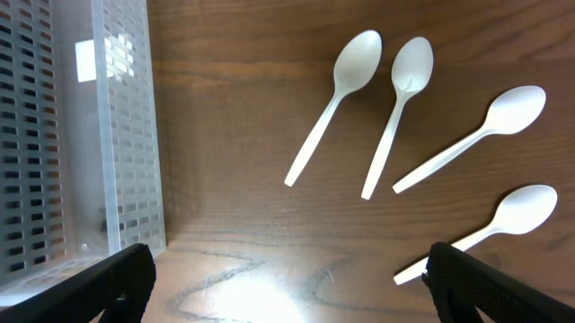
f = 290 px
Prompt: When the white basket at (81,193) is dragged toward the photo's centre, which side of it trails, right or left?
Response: left

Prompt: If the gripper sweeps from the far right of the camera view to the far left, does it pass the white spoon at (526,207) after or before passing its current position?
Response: before

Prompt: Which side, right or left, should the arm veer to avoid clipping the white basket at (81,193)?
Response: right

